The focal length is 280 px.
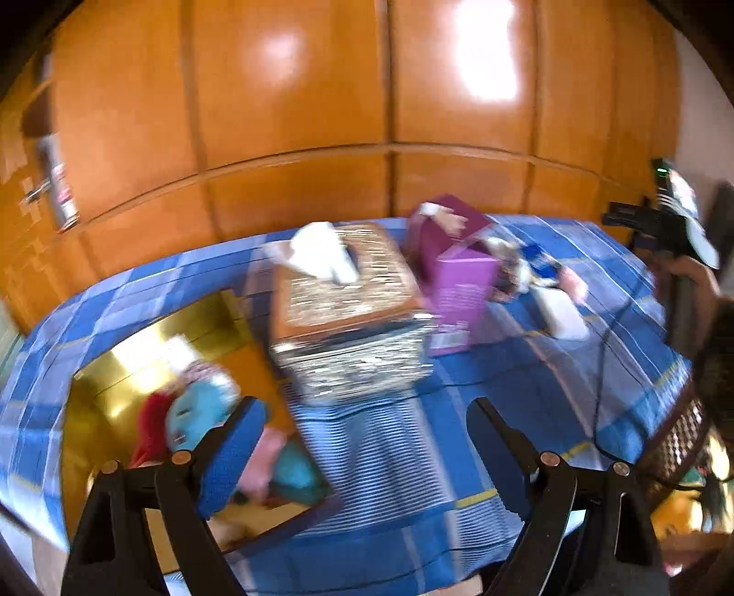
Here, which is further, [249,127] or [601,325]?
[249,127]

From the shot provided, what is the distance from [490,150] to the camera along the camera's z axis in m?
0.518

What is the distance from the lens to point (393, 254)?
0.247m

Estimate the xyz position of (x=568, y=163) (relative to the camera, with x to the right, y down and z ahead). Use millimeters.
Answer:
(574, -442, 549)

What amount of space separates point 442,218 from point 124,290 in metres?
0.610

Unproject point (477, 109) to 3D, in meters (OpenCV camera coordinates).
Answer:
(0.244, -0.456, 0.448)

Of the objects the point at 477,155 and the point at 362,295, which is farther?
the point at 477,155

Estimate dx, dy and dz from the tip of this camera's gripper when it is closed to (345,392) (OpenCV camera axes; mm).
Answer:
(-16, 26, 102)

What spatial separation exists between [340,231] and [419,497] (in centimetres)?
26.1

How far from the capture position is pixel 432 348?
11.07 inches

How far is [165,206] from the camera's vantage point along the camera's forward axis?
45.3cm

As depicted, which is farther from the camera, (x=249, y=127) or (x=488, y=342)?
(x=249, y=127)

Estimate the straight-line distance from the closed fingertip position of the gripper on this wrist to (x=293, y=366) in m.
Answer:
0.088

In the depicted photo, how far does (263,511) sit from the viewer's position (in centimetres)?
18.0

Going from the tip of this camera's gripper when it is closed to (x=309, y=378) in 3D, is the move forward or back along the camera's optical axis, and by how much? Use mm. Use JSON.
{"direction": "forward", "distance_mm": 83}

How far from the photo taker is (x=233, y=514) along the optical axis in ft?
0.573

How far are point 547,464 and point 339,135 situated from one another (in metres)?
0.567

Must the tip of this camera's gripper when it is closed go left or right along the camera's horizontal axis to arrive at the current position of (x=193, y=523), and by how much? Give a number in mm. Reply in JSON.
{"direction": "left", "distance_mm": 39}

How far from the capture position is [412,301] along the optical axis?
0.204 metres

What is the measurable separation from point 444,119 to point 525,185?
28.9cm

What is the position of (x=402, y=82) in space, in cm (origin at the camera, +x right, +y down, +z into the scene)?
(7.2, -45.9, 39.6)

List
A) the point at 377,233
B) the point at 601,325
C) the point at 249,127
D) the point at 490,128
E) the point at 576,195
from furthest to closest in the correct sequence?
the point at 576,195, the point at 490,128, the point at 249,127, the point at 601,325, the point at 377,233

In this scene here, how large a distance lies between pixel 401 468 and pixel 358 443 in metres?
0.043

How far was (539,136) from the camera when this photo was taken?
49.6cm

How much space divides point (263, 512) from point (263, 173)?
54.4 cm

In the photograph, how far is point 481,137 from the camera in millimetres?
494

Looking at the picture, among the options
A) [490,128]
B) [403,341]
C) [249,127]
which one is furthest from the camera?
[490,128]
